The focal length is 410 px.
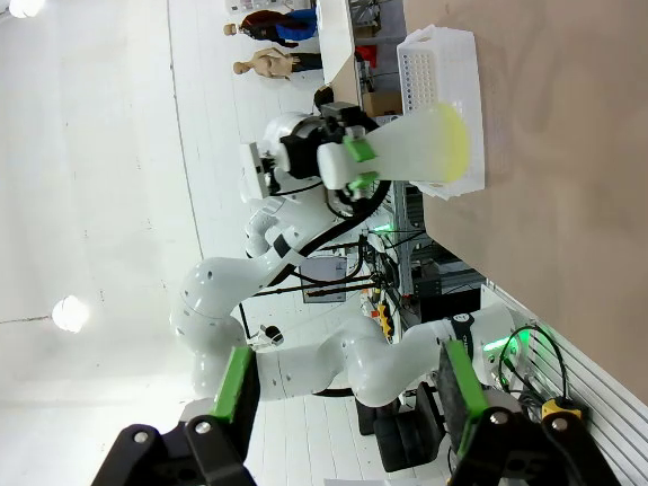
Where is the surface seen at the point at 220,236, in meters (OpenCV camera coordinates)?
(-1.088, -0.073, 4.202)

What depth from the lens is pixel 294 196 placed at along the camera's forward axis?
62.7 centimetres

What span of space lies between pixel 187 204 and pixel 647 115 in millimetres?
4148

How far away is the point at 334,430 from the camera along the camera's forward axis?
2967mm

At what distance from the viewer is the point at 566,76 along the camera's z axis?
0.384 meters

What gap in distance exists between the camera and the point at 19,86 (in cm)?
335.0

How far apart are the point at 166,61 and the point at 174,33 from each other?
0.301 meters

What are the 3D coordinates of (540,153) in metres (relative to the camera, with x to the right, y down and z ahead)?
(0.280, -0.117, 0.471)

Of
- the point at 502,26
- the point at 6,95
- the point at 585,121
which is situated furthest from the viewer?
the point at 6,95

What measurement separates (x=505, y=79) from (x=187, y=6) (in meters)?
3.990

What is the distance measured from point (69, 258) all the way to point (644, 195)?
4881 millimetres

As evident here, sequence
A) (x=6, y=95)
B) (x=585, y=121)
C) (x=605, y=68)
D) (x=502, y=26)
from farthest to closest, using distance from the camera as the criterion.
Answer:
(x=6, y=95) → (x=502, y=26) → (x=585, y=121) → (x=605, y=68)

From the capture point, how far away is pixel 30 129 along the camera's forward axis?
11.529 feet

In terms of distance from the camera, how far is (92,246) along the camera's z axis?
4.001 metres

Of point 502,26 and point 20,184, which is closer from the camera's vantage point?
point 502,26

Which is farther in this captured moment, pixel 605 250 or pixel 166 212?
pixel 166 212

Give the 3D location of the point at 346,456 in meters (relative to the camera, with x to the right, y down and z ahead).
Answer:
(0.160, 1.561, 2.719)

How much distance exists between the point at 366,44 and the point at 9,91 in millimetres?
3848

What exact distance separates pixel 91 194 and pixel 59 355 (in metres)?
2.049

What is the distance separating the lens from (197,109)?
380.3 cm

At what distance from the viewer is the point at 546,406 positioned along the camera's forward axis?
0.618 metres

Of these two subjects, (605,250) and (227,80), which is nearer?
(605,250)

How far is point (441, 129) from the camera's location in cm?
45.0
